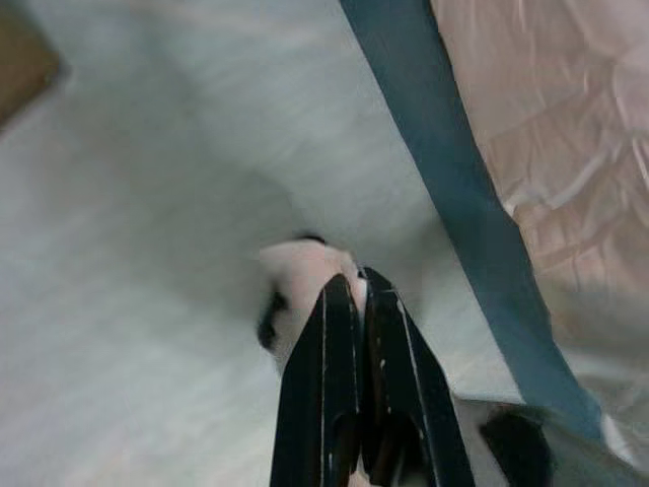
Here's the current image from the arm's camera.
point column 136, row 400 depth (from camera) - 57.9 centimetres.
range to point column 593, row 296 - 37.5 centimetres.
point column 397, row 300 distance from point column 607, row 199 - 30.9 centimetres.
